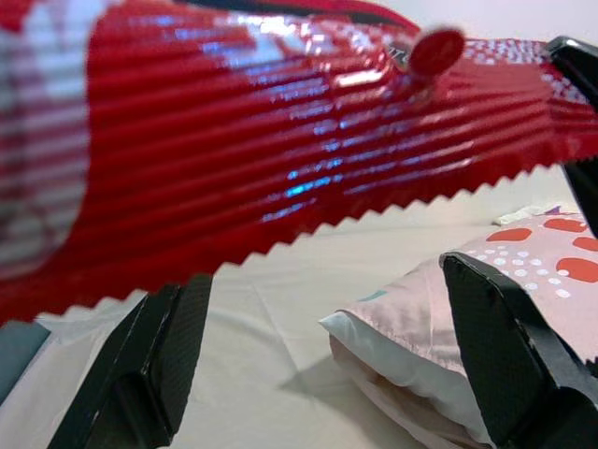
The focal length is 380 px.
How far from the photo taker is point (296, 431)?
1.572 feet

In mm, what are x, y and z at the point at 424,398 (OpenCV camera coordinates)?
(133, 190, 406)

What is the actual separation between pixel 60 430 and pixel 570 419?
87 millimetres

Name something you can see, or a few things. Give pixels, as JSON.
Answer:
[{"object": "red foil", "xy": [281, 141]}]

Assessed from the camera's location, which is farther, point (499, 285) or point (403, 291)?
point (403, 291)

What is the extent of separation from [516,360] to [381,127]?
0.054 m

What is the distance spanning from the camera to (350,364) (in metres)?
0.477

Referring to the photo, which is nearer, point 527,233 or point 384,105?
point 384,105

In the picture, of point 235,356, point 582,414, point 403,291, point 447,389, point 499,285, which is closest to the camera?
point 582,414

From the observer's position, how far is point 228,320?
77.6 cm

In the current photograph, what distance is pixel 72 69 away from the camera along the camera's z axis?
64 mm

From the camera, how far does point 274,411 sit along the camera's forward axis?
20.48 inches

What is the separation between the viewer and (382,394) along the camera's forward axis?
1.462 feet

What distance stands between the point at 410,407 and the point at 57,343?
660 mm

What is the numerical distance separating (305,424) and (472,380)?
1.500 ft

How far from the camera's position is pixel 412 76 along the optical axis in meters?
0.076

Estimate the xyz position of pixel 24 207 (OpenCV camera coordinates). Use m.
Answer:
(-0.047, -0.003, 0.064)

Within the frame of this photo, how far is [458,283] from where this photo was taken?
4.05 inches
